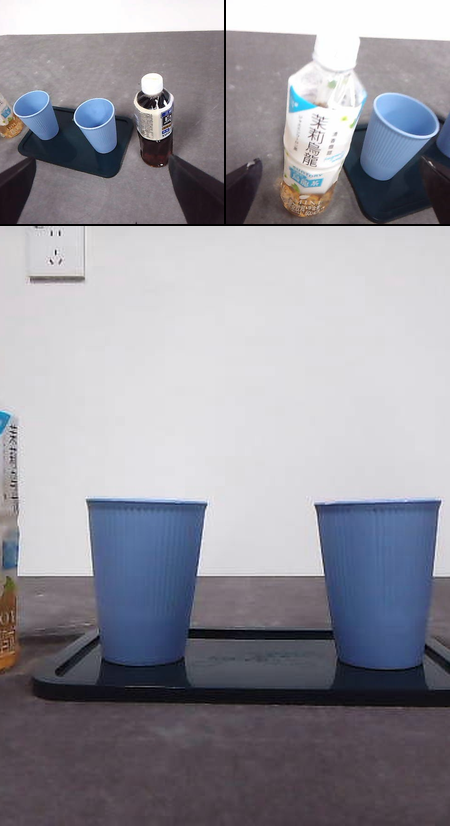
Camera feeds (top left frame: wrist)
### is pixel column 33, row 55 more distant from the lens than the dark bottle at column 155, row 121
yes

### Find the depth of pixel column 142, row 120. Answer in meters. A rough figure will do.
approximately 0.34 m

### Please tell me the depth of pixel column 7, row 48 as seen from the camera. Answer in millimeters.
approximately 900 mm

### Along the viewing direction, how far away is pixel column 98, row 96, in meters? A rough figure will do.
approximately 0.60 m

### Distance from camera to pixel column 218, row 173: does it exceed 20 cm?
yes

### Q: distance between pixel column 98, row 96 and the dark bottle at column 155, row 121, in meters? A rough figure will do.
approximately 0.30 m

